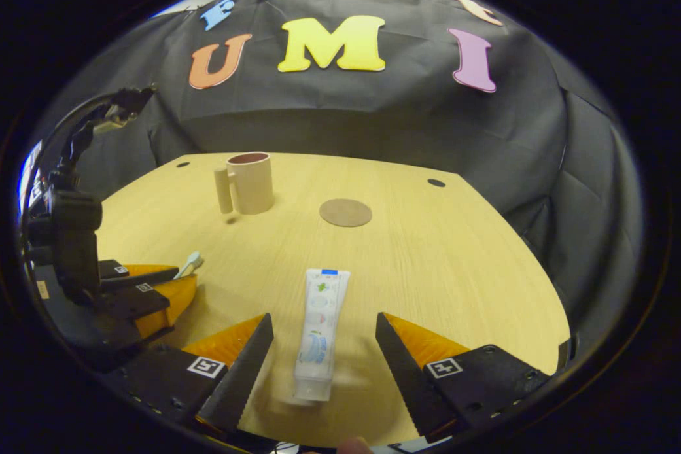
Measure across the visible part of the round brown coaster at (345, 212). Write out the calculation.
Real size ≈ 9.1 cm
Edge pixels: (319, 212), (371, 212)
Size in the image = 371 - 319 = 52 px
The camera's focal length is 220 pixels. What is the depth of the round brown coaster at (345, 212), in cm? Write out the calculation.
Distance from the camera = focal length · real size / size in the image = 220 · 9.1 / 52 = 38.5 cm
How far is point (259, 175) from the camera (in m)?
0.323
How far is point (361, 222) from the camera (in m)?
0.342
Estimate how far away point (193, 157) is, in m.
0.706
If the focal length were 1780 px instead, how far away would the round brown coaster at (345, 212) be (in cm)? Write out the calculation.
Distance from the camera = focal length · real size / size in the image = 1780 · 9.1 / 52 = 311.5 cm
